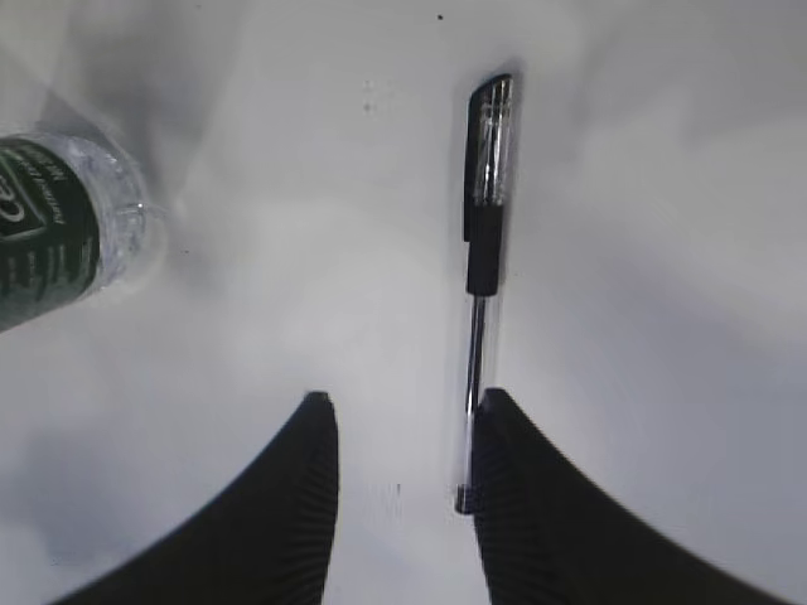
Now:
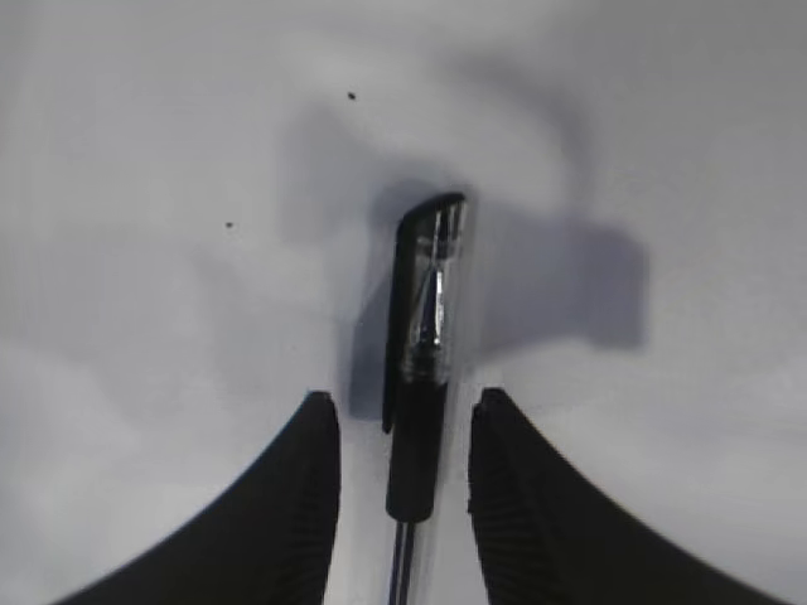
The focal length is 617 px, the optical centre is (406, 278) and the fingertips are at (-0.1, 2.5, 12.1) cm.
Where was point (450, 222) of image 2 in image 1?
[502, 93]
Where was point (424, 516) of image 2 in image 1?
[492, 292]
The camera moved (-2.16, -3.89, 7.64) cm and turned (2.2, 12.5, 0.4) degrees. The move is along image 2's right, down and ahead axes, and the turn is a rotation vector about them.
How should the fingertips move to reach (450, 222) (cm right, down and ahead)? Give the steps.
Same point in image 1: (502, 93)
Lens distortion: small
Corrected for the turn = (502, 93) rotated by (-2.2, -12.5, -0.4) degrees = (365, 120)
Parallax in y = 120 - 222 = -102 px
Pixels from centre = 120 - 278 = -158 px
Depth = (focal length * move down - pixels from centre * move ahead) / parallax = (617 * (-3.89) - (-158) * 7.64) / (-102) = (-2400.13 - (-1207.12)) / (-102) = -1193.01 / (-102) = 11.7 cm
Right of the camera = (x - centre x) * depth / focal length = (450 - 406) * 11.7 / 617 = 0.8 cm
Down from the camera = (y - centre y) * depth / focal length = (222 - 278) * 11.7 / 617 = -1.1 cm
From the fingertips = (right, down, depth) - fingertips = (0.8, -1.1, 11.7) - (-0.1, 2.5, 12.1) = (0.9, -3.6, -0.4) cm
Between the fingers? no
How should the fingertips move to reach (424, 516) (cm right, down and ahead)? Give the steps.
Same point in image 1: (492, 292)
Lens distortion: small
Corrected for the turn = (492, 292) rotated by (-2.2, -12.5, -0.4) degrees = (357, 316)
Parallax in y = 316 - 516 = -200 px
Pixels from centre = 316 - 278 = 38 px
Depth = (focal length * move down - pixels from centre * move ahead) / parallax = (617 * (-3.89) - 38 * 7.64) / (-200) = (-2400.13 - 290.32) / (-200) = -2690.45 / (-200) = 13.5 cm
Right of the camera = (x - centre x) * depth / focal length = (424 - 406) * 13.5 / 617 = 0.4 cm
Down from the camera = (y - centre y) * depth / focal length = (516 - 278) * 13.5 / 617 = 5.2 cm
From the fingertips = (right, down, depth) - fingertips = (0.4, 5.2, 13.5) - (-0.1, 2.5, 12.1) = (0.5, 2.7, 1.4) cm
Between the fingers? no
